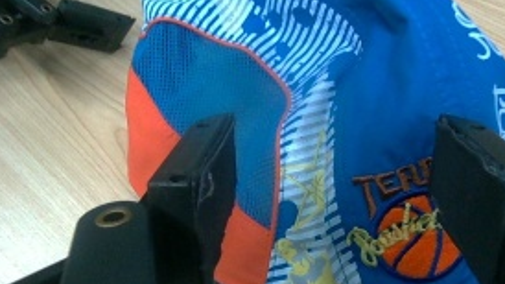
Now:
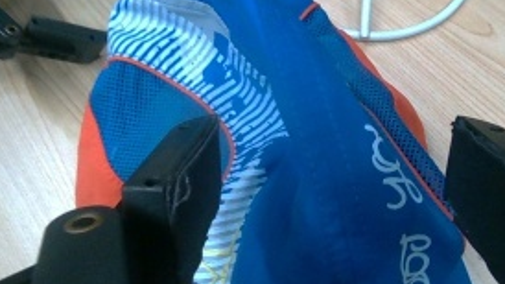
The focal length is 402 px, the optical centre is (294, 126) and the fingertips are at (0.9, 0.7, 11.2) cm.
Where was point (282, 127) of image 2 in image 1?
[339, 47]
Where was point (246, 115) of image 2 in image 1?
[293, 55]
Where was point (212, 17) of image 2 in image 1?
out of view
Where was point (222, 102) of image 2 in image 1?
[266, 49]
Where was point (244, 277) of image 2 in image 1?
[348, 163]
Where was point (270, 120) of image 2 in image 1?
[321, 50]
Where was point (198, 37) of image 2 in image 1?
out of view
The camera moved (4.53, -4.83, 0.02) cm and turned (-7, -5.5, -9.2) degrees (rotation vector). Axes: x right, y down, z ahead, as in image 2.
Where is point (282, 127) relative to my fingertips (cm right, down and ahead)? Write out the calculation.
Same point in image 1: (339, 47)
Lens distortion: small
With the camera's turn undone = (339, 47) rotated by (7, 5.5, 9.2) degrees = (397, 5)
Disparity in y = 5 - 127 = -122 px
Pixels from centre = 5 - 126 = -121 px
Depth = (focal length * move down - pixels from centre * move ahead) / disparity = (402 * (-4.83) - (-121) * 0.02) / (-122) = (-1941.66 - (-2.42)) / (-122) = -1939.24 / (-122) = 15.9 cm
Right of the camera = (x - centre x) * depth / focal length = (282 - 294) * 15.9 / 402 = -0.5 cm
Down from the camera = (y - centre y) * depth / focal length = (127 - 126) * 15.9 / 402 = 0.0 cm
Offset = (right, down, depth) - fingertips = (-0.5, 0.0, 15.9) - (0.9, 0.7, 11.2) = (-1.4, -0.7, 4.7) cm
Between the fingers? no
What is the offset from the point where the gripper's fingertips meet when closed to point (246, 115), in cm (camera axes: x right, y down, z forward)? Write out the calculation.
Same point in image 1: (293, 55)
Lens distortion: small
With the camera's turn undone = (293, 55) rotated by (7, 5.5, 9.2) degrees = (348, 7)
Disparity in y = 7 - 115 = -108 px
Pixels from centre = 7 - 126 = -119 px
Depth = (focal length * move down - pixels from centre * move ahead) / disparity = (402 * (-4.83) - (-119) * 0.02) / (-108) = (-1941.66 - (-2.38)) / (-108) = -1939.28 / (-108) = 18.0 cm
Right of the camera = (x - centre x) * depth / focal length = (246 - 294) * 18.0 / 402 = -2.1 cm
Down from the camera = (y - centre y) * depth / focal length = (115 - 126) * 18.0 / 402 = -0.5 cm
Offset = (right, down, depth) - fingertips = (-2.1, -0.5, 18.0) - (0.9, 0.7, 11.2) = (-3.0, -1.2, 6.8) cm
Between the fingers? no
